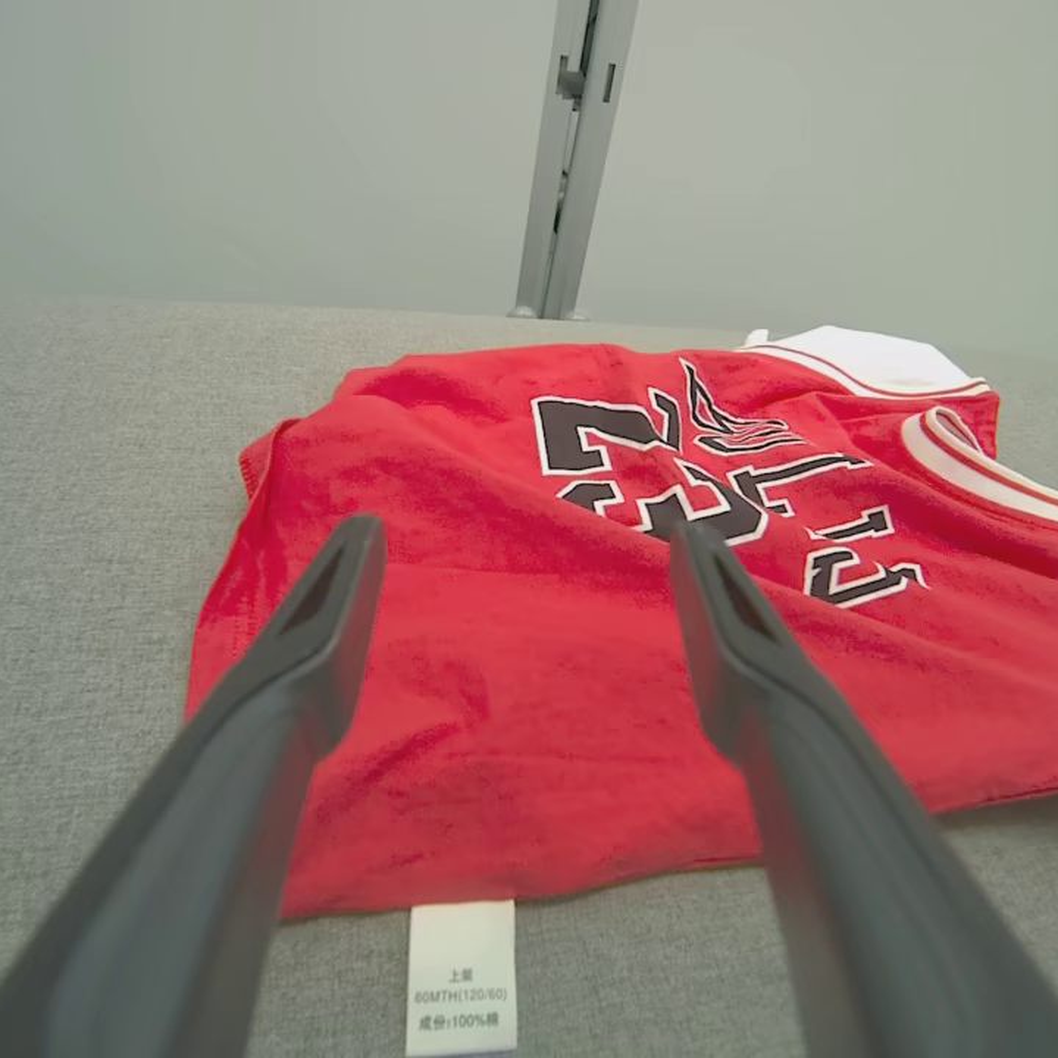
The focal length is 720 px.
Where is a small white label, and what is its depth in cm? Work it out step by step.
Location: (462, 976)
Opposite edges: (407, 980), (516, 977)
Size in the image = √((516 - 407)² + (980 - 977)²) = 109 px
Physical size ≈ 2.6 cm
Depth = focal length · physical size / size in the image = 720 · 2.6 / 109 = 17.2 cm
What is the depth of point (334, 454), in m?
0.253
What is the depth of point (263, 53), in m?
0.654
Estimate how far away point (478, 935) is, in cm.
17.5
